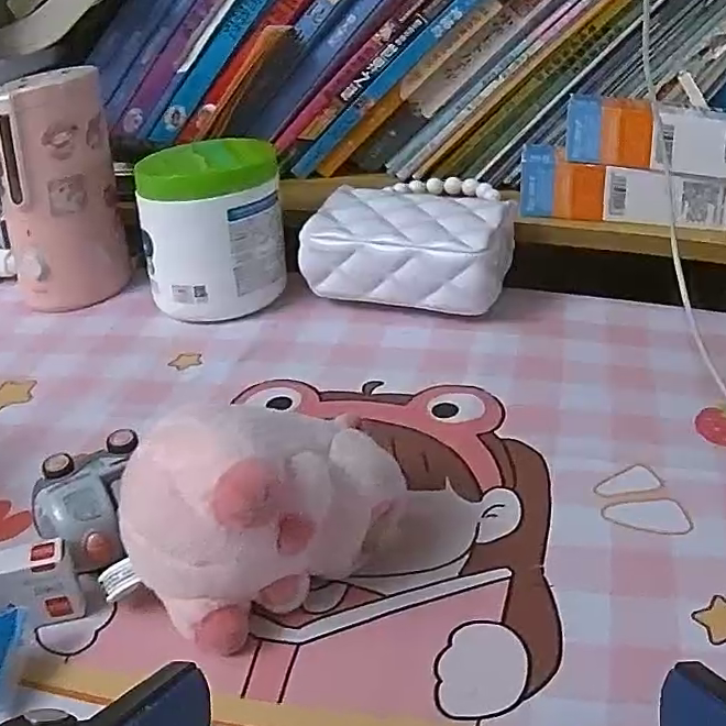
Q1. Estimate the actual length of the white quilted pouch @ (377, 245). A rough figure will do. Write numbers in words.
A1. Thirteen centimetres.

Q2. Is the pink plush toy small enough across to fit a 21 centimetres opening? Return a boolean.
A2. True

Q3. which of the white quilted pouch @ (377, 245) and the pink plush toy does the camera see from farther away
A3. The white quilted pouch.

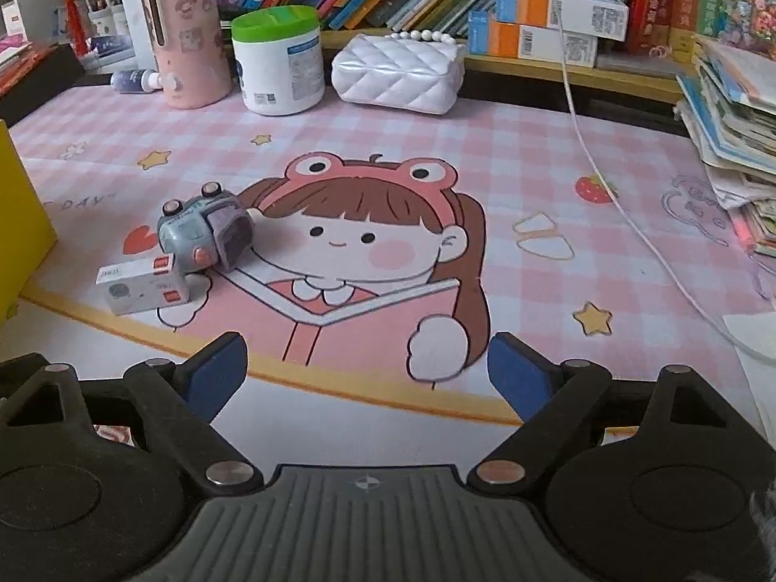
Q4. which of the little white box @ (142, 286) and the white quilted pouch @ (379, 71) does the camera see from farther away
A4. The white quilted pouch.

